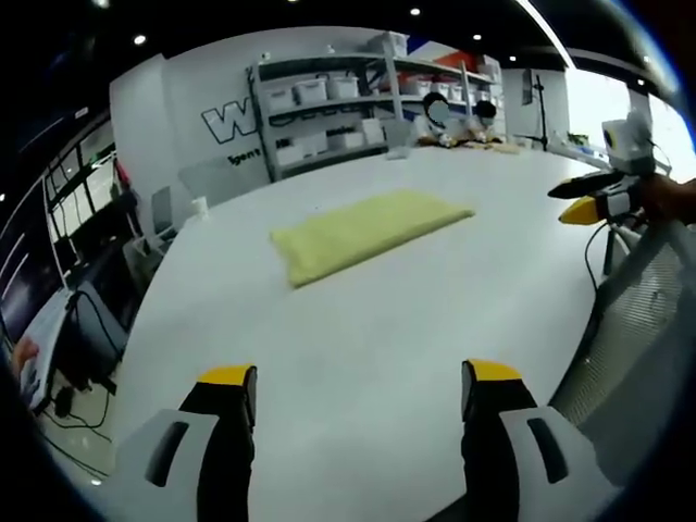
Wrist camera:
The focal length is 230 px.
What's the range from the camera to the yellow garment near (x=368, y=231)? Answer in centimetres. Roughly is fine.
=> About 40 cm
How much distance separates the camera from the spot at pixel (x=170, y=328)? Answer in centimetres. Roughly is fine.
=> About 27 cm
Give the depth of the white table near (x=359, y=326) relative to the camera. Answer in centimetres. Roughly is fine.
=> About 23 cm
i need the depth for the spot at pixel (x=543, y=236)
Answer in centimetres. Roughly is fine.
=> About 30 cm
Camera distance of the spot at pixel (x=514, y=232)? Answer in centimetres. Roughly is fine.
=> About 33 cm
